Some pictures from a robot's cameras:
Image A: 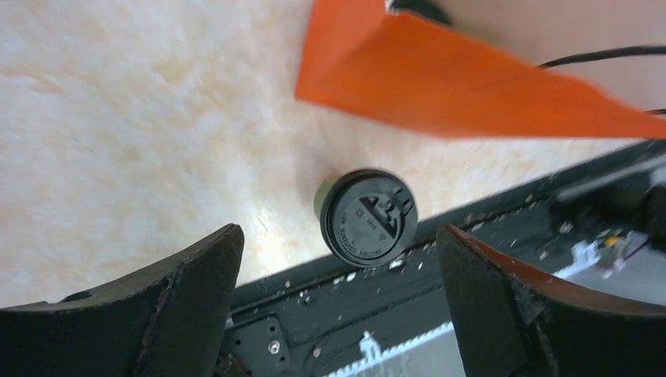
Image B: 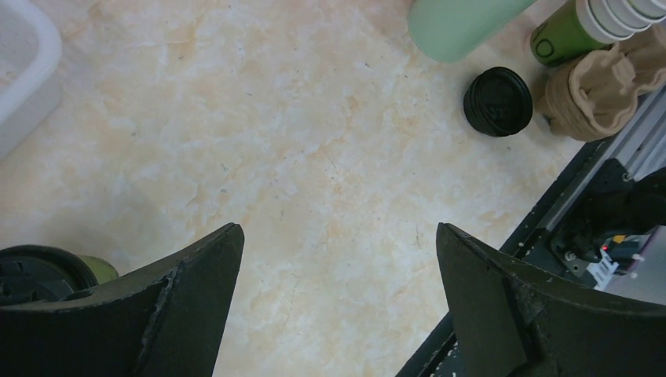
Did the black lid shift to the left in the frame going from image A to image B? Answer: no
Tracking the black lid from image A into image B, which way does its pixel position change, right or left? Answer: right
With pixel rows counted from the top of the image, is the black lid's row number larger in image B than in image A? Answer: no
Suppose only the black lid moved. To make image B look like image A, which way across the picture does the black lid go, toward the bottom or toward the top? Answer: toward the bottom
